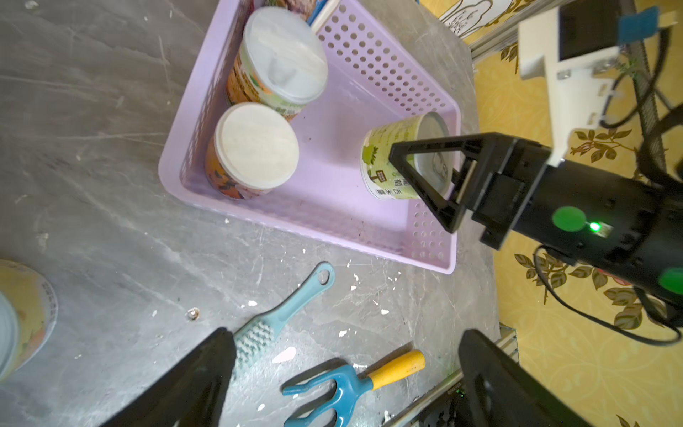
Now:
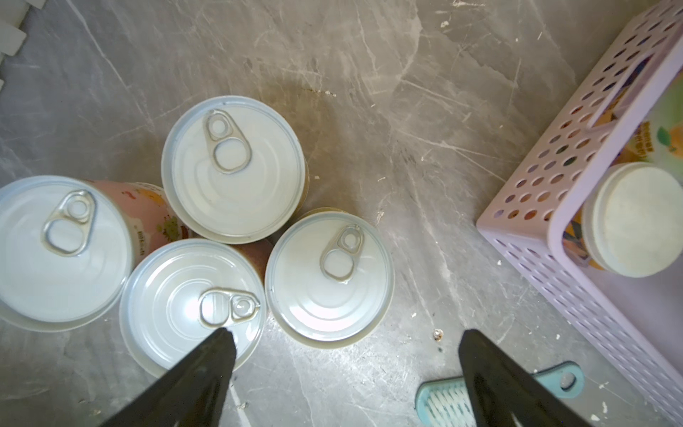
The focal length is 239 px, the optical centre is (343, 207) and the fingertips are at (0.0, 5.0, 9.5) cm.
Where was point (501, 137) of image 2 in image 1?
[173, 112]
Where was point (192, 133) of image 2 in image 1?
out of view
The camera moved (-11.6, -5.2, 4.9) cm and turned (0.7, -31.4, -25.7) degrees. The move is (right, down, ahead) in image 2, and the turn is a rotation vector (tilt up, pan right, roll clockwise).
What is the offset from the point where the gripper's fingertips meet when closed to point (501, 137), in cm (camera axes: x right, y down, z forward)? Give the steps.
Match in image 1: (173, 112)
Lens distortion: small
With the camera's turn undone = (173, 112) rotated by (-0.7, 31.4, 25.7) degrees = (369, 101)
Parallax in x = 369 - 501 = -132 px
Pixels from centre = 369 - 343 = 26 px
Depth = (focal length × move right - pixels from centre × move ahead) / parallax = (239 × (-11.6) - 26 × 4.9) / (-132) = (-2772.4 - 127.4) / (-132) = -2899.8 / (-132) = 22.0 cm
Right of the camera ≈ 14.6 cm
Down from the camera ≈ -6.1 cm
From the fingertips = (right, down, depth) - fingertips = (14.6, -6.1, 22.0) - (0.0, 5.0, 9.5) = (14.6, -11.1, 12.5) cm
Between the fingers? no
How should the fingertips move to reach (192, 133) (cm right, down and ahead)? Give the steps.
Match in image 1: out of view, so can't triangulate
Depth by eye ≈ 12.8 cm
Right of the camera ≈ -8.1 cm
Down from the camera ≈ -3.7 cm
From the fingertips = (right, down, depth) - fingertips = (-8.1, -3.7, 12.8) - (0.0, 5.0, 9.5) = (-8.1, -8.7, 3.3) cm
Between the fingers? no
